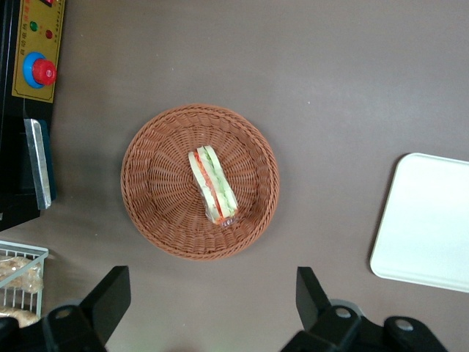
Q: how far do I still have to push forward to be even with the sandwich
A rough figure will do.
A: Approx. 324 mm.
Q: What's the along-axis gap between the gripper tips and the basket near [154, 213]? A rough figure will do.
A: Approx. 400 mm.
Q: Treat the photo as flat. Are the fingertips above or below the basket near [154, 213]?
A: Below.
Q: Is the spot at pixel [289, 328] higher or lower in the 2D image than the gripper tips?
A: Lower.
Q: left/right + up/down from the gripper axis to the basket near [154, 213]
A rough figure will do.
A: Left: 151 mm, then down: 81 mm.
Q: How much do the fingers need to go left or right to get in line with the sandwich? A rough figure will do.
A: Left: 26 mm.
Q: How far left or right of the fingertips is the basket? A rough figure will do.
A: Left: 151 mm.
